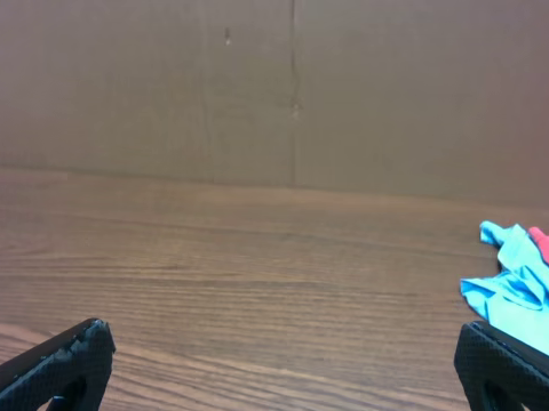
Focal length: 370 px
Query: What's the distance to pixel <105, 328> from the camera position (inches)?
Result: Approx. 3.7 in.
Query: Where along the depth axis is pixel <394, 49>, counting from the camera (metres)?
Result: Approx. 0.516 m.
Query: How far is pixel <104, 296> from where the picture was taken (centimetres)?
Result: Approx. 39.3 cm.
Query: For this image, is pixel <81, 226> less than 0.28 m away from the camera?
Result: No.
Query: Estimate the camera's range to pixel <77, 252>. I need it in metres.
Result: Approx. 0.470 m.
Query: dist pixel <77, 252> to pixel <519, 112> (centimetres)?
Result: Approx. 62.7 cm.
